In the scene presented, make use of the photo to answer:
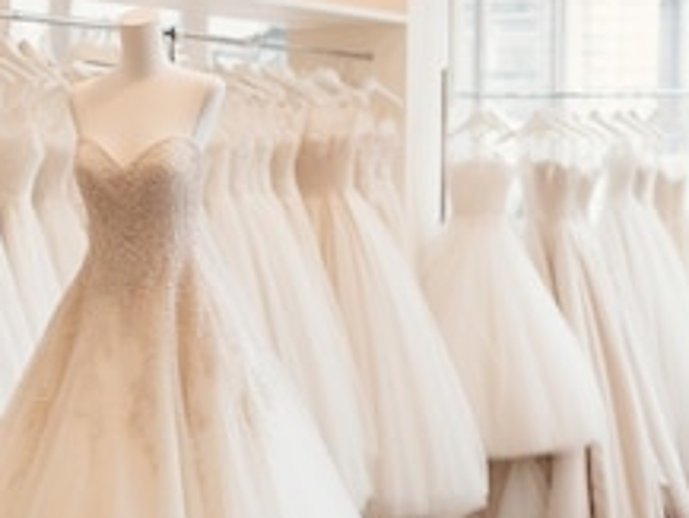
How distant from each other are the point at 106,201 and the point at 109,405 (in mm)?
424

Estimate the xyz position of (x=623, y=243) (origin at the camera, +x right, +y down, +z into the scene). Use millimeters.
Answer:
(1068, -59, 8894)

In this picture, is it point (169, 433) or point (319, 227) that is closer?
point (169, 433)

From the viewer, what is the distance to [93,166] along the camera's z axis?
451 centimetres

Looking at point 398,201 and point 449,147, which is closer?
point 398,201

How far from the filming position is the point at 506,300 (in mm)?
7912

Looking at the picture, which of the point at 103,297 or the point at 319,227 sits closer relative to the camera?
the point at 103,297

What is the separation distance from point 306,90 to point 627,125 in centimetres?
240

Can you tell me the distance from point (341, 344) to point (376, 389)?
0.89 ft

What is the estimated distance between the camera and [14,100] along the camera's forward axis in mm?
5571

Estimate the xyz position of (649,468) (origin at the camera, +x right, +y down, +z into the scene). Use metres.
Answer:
(1.08, 0.74, 8.19)

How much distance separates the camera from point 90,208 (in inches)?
177

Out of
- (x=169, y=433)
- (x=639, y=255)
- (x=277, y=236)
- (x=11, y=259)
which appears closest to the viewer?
(x=169, y=433)

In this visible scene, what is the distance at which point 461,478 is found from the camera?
725cm

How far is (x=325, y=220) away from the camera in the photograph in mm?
7288

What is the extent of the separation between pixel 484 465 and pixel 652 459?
1076 millimetres

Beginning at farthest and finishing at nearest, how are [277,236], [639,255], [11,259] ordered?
[639,255] → [277,236] → [11,259]

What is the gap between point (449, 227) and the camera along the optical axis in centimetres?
815

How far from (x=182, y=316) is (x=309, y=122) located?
9.36 feet

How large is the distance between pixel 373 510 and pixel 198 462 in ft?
9.25

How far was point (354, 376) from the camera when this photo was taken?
6.96m

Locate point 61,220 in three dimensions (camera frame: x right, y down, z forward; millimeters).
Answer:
(-713, -97, 5774)

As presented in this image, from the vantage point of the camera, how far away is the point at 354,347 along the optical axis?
715 cm
